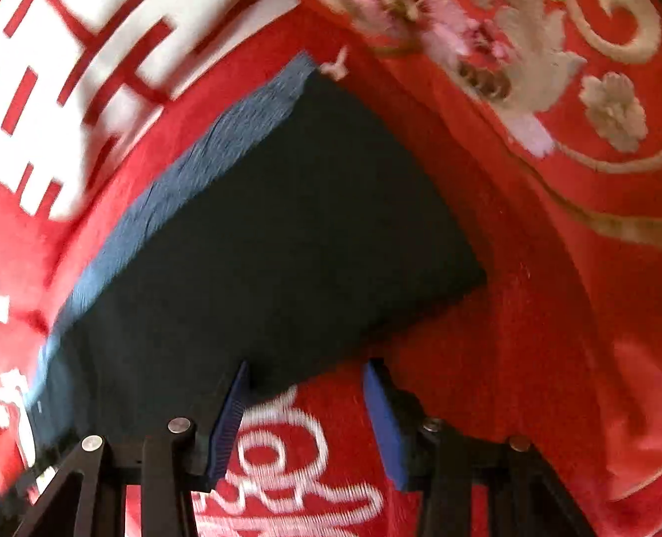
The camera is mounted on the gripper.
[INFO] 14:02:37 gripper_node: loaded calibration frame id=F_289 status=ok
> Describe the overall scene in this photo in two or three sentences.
A dark folded piece of clothing with a grey-blue band along one edge lies on red fabric decorated with white and floral designs. Two black gripper fingers with blue inner pads reach in from the bottom of the view.
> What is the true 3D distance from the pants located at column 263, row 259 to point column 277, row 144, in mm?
59 millimeters
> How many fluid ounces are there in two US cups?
There are 16 US fluid ounces in two US cups.
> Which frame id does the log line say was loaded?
The log line says frame id F_289 was loaded.
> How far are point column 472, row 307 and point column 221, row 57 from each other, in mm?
251 millimeters
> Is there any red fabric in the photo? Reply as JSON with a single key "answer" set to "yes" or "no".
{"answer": "yes"}
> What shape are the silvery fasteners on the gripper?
Small and round
